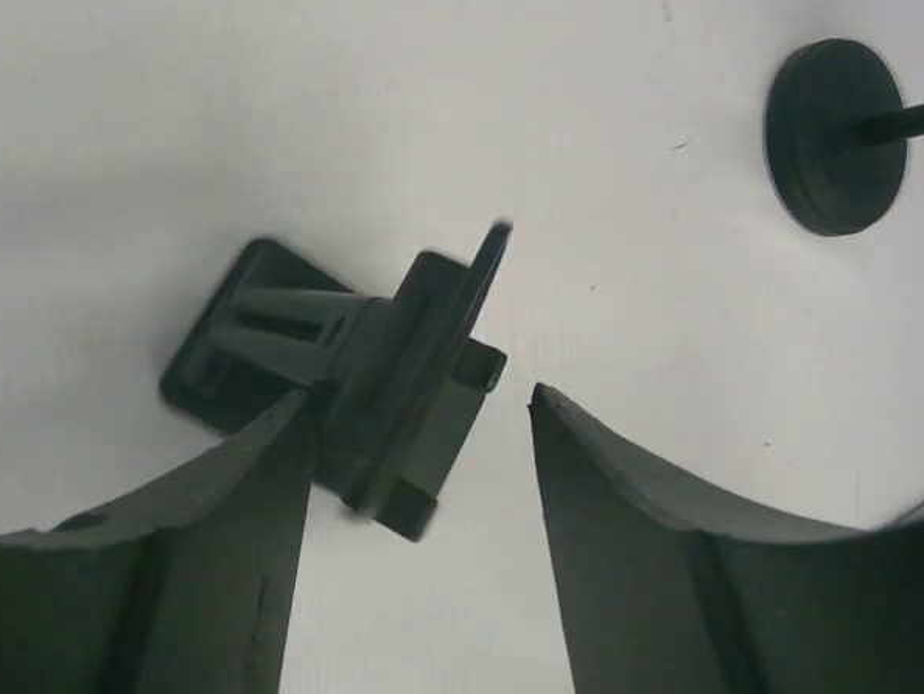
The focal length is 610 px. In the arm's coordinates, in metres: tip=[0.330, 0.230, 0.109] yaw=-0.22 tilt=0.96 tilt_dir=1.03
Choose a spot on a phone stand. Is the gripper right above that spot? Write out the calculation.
Phone stand: pixel (380, 368)
Where the gripper would land: (422, 400)
Offset right in the picture ≈ -0.011 m
Offset up in the picture ≈ 0.009 m
Picture right, in the arm's axes = (cos(yaw), sin(yaw)) = (cos(-0.22), sin(-0.22)) = (0.976, -0.218)
Picture up, in the arm's axes = (-sin(yaw), cos(yaw)) = (0.218, 0.976)
Move = offset right × picture right + offset up × picture up = -0.011 × (0.976, -0.218) + 0.009 × (0.218, 0.976) = (-0.009, 0.011) m
New position = tip + move = (0.330, 0.230) + (-0.009, 0.011) = (0.321, 0.241) m
Length of the move = √((-0.009)² + 0.011²) = 0.014 m
Lined up (within 0.02 m)? 0.014 < 0.02, so yes
